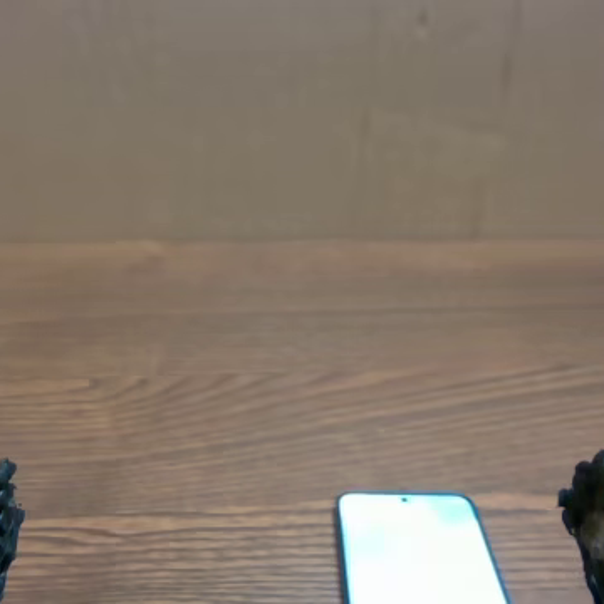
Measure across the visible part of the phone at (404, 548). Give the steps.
Real span ≈ 7.6 cm
Endpoints: (339, 548), (489, 548)
Span in the image = 489 - 339 = 150 px
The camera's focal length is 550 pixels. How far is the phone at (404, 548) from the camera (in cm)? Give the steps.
Distance from the camera = focal length · real span / span in the image = 550 · 7.6 / 150 = 27.9 cm
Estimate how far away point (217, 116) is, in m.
0.561
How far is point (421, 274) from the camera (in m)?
0.551
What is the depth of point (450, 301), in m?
0.507
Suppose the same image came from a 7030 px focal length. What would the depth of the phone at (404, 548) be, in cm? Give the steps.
Distance from the camera = focal length · real span / span in the image = 7030 · 7.6 / 150 = 356.2 cm
